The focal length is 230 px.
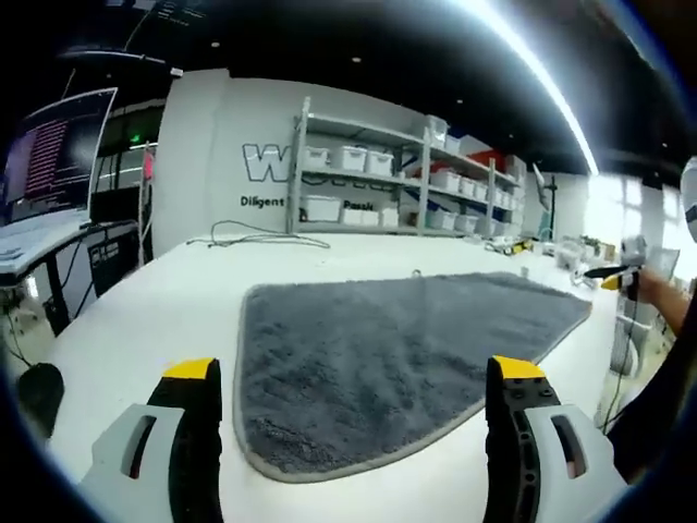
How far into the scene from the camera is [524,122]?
97.52 inches

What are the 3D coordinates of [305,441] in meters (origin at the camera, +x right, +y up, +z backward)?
(-0.031, -0.117, -0.113)

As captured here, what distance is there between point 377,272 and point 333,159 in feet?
6.89

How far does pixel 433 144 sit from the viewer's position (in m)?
2.62

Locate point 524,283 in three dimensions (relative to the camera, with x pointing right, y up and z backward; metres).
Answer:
(0.449, -0.062, -0.482)

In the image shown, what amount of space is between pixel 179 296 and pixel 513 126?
4.55m

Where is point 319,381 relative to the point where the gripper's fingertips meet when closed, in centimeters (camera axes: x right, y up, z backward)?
(-2.6, -5.3, -5.2)

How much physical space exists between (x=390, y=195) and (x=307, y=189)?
119.9 centimetres

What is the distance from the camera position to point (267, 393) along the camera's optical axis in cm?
15.2

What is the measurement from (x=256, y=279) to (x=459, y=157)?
3.29 meters

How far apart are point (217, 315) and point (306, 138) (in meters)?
2.77

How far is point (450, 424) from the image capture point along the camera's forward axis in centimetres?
13.1

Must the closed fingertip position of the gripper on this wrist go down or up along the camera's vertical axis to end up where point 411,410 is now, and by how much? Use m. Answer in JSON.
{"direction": "down", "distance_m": 0.065}

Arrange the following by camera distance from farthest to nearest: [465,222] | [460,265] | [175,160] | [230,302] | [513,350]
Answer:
[465,222] > [175,160] > [460,265] > [230,302] > [513,350]

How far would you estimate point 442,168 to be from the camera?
3405 millimetres

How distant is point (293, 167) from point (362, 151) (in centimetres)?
87.4

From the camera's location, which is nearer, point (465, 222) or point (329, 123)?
point (329, 123)

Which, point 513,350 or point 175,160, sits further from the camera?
point 175,160

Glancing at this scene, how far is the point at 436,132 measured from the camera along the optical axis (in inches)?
102.79

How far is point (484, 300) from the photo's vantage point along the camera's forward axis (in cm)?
38.0

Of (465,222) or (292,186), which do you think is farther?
(465,222)

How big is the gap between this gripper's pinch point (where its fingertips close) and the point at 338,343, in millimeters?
120

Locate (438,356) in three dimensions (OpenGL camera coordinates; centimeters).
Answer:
(9.0, -10.2, -21.7)

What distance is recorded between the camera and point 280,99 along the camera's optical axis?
229.4cm

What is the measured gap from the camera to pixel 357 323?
28.5cm

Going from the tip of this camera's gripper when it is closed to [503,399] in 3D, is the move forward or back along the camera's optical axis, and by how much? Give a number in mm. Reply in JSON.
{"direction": "back", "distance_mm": 63}

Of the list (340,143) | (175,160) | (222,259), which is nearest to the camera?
(222,259)
